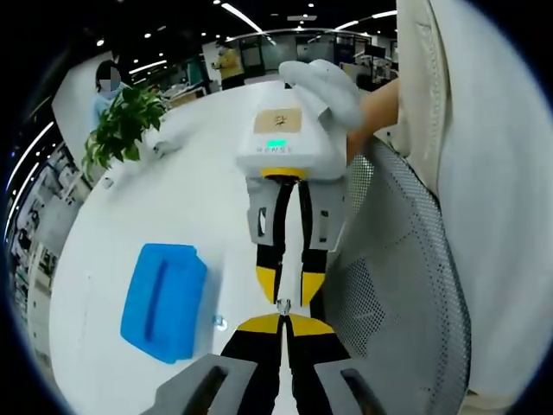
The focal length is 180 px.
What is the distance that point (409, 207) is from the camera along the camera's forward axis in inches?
6.24

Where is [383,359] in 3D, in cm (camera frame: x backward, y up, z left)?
(-14.3, -15.1, -11.0)

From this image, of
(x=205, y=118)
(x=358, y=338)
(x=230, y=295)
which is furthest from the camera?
(x=205, y=118)

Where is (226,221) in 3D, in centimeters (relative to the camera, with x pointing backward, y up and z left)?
(-32.0, 0.7, 10.8)

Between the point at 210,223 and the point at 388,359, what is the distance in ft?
1.145

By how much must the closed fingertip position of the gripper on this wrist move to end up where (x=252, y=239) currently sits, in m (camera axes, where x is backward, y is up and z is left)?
(-0.051, 0.046, 0.034)

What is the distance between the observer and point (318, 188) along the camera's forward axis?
14.5cm

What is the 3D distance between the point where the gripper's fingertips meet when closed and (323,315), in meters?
0.169

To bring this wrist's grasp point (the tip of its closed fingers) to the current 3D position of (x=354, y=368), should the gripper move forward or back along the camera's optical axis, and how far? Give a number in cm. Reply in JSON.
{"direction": "back", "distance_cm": 6.9}

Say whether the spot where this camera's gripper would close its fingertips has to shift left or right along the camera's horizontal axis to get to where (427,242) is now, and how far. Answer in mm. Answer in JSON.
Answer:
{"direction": "right", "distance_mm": 130}

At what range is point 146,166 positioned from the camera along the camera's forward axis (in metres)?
0.530

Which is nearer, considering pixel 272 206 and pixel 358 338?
pixel 272 206

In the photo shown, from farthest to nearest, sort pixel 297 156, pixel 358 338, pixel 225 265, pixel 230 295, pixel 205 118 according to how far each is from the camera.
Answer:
pixel 205 118, pixel 225 265, pixel 230 295, pixel 358 338, pixel 297 156

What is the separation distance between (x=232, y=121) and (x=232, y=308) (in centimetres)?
67.3

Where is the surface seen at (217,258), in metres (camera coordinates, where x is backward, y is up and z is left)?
(-0.277, -0.054, 0.111)

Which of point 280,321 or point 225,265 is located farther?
point 225,265

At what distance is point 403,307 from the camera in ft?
0.506

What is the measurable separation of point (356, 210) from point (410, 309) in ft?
0.507

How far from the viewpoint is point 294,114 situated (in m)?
0.081

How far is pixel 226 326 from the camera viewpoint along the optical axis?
0.213 m

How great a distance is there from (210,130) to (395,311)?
0.764 meters

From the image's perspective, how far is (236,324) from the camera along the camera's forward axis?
0.704ft

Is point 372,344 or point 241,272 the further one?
point 241,272

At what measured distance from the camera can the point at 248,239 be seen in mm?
293

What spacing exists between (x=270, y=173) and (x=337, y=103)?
52 mm

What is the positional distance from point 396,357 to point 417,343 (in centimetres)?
3.3

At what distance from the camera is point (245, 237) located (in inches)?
11.64
